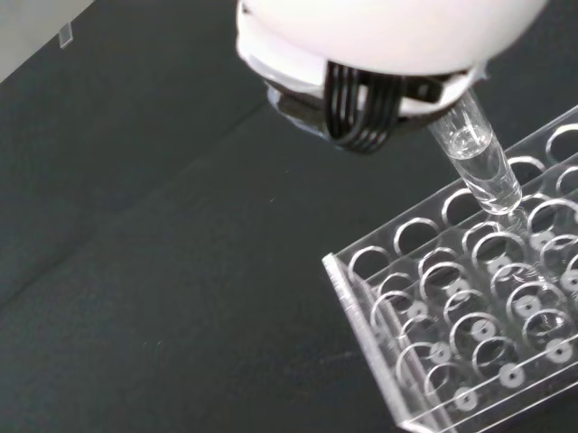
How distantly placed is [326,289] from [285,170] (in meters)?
0.097

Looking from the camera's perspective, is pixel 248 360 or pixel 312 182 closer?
pixel 248 360

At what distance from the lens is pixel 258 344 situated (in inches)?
13.28

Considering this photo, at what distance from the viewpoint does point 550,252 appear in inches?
10.44

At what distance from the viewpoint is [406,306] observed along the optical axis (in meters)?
0.290

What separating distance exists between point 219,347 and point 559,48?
0.890 feet

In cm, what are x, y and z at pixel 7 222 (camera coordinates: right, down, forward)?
(-27.3, 0.5, 53.6)

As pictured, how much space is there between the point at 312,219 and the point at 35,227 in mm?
289

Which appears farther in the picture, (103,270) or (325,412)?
(103,270)

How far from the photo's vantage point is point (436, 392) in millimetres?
266

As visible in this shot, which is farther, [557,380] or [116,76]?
[116,76]

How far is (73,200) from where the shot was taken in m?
0.497

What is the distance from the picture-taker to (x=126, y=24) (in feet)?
1.908

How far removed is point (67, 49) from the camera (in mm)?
625

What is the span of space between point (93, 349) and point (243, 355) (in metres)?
0.133

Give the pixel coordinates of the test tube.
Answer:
(480, 162)

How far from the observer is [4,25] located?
2.432 ft

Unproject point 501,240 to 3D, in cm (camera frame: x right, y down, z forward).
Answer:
(10.6, 1.2, 28.0)
